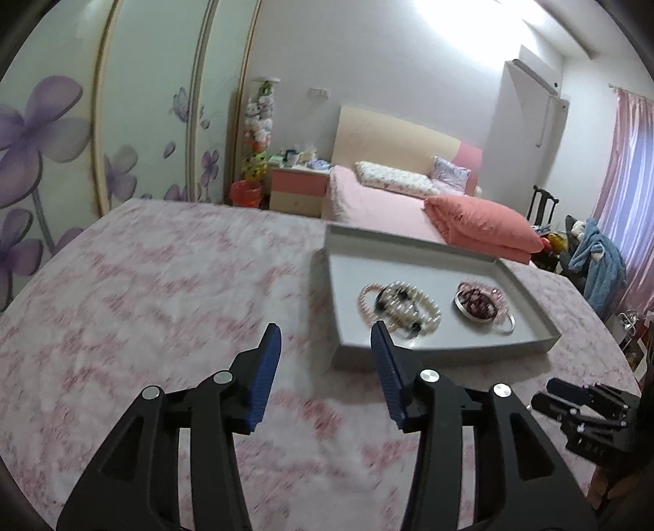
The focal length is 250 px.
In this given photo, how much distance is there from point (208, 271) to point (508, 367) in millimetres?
367

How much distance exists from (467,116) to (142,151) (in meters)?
2.586

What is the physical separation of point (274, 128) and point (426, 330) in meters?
2.165

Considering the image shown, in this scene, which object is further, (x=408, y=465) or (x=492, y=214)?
(x=492, y=214)

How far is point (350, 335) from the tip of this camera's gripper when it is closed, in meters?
0.108

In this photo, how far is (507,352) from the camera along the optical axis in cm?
21.1

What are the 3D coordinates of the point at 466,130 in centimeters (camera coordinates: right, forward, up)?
(136.4, 192.6, 131.5)

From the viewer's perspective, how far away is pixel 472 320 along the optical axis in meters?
0.274

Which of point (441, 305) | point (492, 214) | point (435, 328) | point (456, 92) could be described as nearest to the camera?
point (435, 328)

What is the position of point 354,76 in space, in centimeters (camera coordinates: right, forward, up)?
(23.8, 169.4, 160.7)

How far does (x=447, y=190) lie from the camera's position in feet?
6.269

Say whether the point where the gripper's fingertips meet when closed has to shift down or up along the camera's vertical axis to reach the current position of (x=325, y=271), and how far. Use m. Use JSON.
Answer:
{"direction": "up", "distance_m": 0.028}

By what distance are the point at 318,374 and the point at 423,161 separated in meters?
2.312

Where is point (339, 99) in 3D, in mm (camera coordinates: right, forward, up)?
(113, 1811, 1415)

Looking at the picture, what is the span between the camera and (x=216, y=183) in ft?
5.841

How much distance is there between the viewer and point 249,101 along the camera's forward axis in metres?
1.653

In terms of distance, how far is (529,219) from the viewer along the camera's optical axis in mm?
2043

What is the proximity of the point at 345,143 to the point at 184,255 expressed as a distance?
200.9 cm

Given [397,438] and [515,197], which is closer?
[397,438]

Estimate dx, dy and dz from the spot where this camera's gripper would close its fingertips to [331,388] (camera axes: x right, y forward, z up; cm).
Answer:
(0.4, 5.2, -6.2)

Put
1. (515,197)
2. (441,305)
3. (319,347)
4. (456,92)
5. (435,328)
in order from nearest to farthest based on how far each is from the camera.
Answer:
1. (319,347)
2. (435,328)
3. (441,305)
4. (456,92)
5. (515,197)

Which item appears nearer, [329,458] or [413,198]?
[329,458]

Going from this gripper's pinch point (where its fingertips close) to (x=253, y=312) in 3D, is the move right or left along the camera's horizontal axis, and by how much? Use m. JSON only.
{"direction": "left", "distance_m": 0.070}

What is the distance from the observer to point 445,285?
335mm

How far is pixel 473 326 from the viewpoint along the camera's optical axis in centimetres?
26.9

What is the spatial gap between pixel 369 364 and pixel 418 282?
6.85 inches

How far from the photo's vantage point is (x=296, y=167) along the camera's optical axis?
186.4 cm
